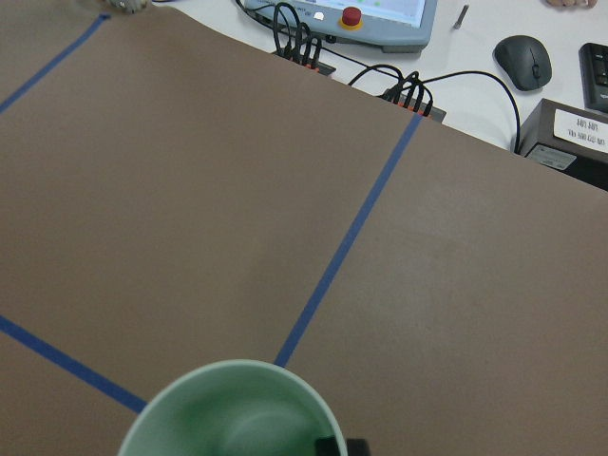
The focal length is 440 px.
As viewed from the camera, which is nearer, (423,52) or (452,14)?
(423,52)

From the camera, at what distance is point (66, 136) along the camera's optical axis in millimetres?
457

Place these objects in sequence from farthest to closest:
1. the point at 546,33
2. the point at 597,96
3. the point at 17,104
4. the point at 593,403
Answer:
the point at 546,33, the point at 597,96, the point at 17,104, the point at 593,403

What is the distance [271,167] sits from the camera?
1.487ft

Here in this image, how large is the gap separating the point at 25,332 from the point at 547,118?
62.1 centimetres

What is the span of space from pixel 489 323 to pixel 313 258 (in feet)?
0.550

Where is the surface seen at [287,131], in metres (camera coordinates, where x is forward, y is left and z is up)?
(0.476, 0.018, 0.103)

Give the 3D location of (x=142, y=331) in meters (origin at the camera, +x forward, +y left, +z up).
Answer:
(0.371, 0.136, -0.089)

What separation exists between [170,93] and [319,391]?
0.354 metres

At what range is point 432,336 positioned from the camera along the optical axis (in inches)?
15.02

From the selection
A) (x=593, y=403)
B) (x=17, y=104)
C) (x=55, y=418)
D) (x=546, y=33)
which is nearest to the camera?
(x=55, y=418)

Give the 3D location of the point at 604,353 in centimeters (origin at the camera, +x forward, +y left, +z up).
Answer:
(38.3, -26.4, -11.2)

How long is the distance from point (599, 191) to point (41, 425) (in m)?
0.563

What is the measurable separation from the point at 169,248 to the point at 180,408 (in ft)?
0.762

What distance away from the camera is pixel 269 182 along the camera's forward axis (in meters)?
0.445

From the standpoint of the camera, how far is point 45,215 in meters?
0.415

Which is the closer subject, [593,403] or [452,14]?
[593,403]

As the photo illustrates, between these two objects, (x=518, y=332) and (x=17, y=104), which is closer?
(x=518, y=332)

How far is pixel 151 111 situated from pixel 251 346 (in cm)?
28.0

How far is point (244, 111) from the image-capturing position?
0.486m

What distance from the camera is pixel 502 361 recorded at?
375 millimetres

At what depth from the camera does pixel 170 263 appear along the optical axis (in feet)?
1.311

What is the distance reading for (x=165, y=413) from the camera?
0.187 metres
